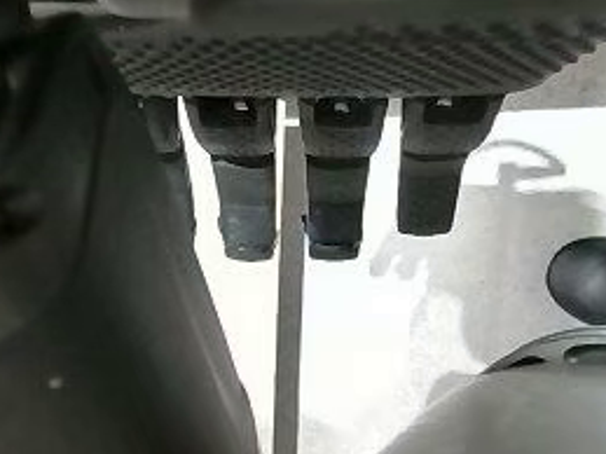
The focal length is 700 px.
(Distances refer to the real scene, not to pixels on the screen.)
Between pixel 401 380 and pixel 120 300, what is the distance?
2.043ft

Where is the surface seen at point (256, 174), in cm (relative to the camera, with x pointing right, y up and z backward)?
(-1.0, 1.1, -15.9)

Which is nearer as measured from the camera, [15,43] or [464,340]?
[15,43]

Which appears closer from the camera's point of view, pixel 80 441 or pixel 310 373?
pixel 80 441

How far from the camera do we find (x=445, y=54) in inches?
3.23

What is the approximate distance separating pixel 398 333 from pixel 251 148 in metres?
0.532

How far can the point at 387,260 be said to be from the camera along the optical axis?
2.210ft

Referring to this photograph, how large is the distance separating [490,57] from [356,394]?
2.022ft

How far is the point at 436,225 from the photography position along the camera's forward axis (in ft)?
0.536

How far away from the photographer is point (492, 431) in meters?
0.097

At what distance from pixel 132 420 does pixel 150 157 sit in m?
0.022

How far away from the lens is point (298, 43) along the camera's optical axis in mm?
84

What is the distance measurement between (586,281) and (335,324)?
0.225 meters

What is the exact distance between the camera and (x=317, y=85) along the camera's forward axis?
96 mm

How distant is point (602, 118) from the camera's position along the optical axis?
62.2cm

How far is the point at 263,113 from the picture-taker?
0.456 ft

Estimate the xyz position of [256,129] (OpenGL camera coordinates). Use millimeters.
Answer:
(-9, 18, -143)

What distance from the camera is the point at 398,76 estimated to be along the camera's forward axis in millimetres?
91

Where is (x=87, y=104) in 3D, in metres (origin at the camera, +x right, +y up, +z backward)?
(-0.016, 0.009, -0.056)

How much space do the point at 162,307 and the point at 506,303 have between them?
60.2 centimetres

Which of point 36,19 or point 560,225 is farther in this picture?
point 560,225
